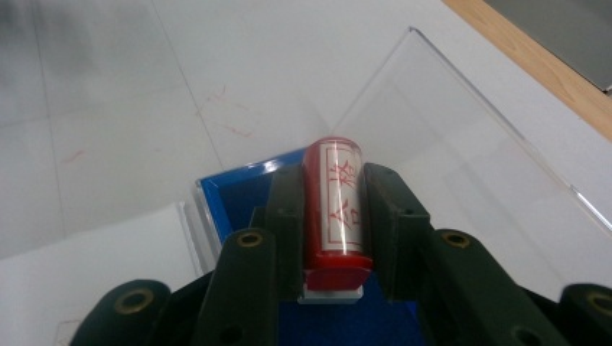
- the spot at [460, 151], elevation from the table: 3.5 centimetres.
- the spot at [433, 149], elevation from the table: 2.5 centimetres.
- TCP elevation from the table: 7.9 centimetres.
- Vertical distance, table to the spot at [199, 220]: 0.0 centimetres.
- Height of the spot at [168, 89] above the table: 0.0 centimetres.
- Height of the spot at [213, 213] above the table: 1.6 centimetres.
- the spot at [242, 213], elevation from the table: 1.6 centimetres.
